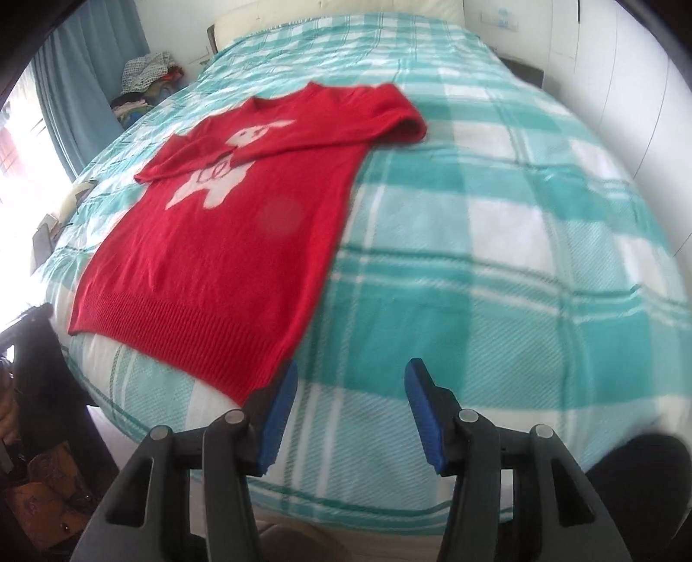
**Is the point at <314, 74> at a shallower depth than the point at <184, 101>?**
Yes

**Identify whichever of the point at <503, 145> and the point at <422, 471> lies farther from the camera. Answer in a sentence.**
Seen from the camera, of the point at <503, 145> and the point at <422, 471> the further one is the point at <503, 145>.

**Using depth, how far is the point at <184, 101> from the point at <441, 125>? Answer in a sentence.**
The direct distance between the point at <184, 101> and the point at <441, 125> works out to 105 cm.

**Which one is closer to the lens, the point at <557, 188> or the point at <441, 125>, in this image? Answer in a sentence.**
Comparing the point at <557, 188> and the point at <441, 125>, the smaller distance from the camera belongs to the point at <557, 188>.

**How far away from the viewer does the point at <303, 281> sit? Answer in a sentence.**
The range from the camera to the point at <303, 281> is 18 cm.

**How much is the distance from the point at <557, 188> to the point at <314, 74>? Answer in a sentence.**
distance from the point at <557, 188> to the point at <314, 74> is roughly 64 cm

